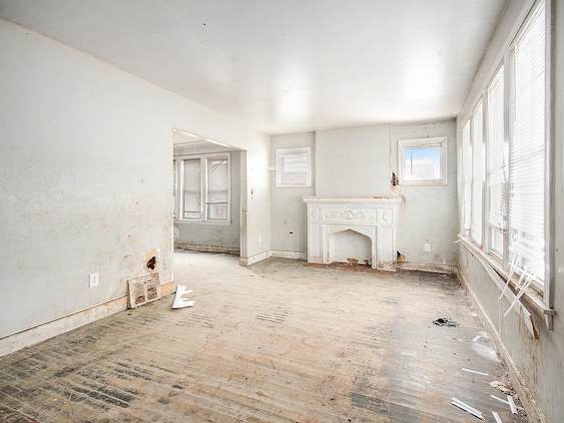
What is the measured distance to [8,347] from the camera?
2.36m

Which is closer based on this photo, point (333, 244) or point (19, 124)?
point (19, 124)

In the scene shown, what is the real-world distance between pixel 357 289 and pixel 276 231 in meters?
2.75

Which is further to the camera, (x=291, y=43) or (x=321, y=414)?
(x=291, y=43)

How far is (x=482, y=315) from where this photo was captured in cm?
282

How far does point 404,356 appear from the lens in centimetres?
228

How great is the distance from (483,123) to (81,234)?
4150 millimetres

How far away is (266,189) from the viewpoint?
6304 millimetres

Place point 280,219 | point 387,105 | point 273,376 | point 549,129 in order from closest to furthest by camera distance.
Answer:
point 549,129 → point 273,376 → point 387,105 → point 280,219

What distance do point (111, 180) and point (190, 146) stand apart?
426 cm

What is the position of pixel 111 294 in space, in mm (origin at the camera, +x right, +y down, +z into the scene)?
(-1840, 900, 3171)

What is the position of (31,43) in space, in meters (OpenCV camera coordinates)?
(-2.11, -1.42, 2.50)

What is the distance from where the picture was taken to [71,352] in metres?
2.39

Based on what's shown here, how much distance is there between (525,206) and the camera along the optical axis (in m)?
1.79

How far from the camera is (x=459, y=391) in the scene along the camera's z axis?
1.84m

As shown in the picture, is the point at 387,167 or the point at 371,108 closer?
the point at 371,108

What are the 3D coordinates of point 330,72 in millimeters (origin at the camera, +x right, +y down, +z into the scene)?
(545, -1547, 3202)

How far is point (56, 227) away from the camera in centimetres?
268

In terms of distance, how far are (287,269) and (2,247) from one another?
3808 millimetres

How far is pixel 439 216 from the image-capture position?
511 cm

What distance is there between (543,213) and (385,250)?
3832mm

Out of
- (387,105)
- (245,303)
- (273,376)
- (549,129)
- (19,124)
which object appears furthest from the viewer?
(387,105)

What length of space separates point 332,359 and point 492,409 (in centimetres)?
102
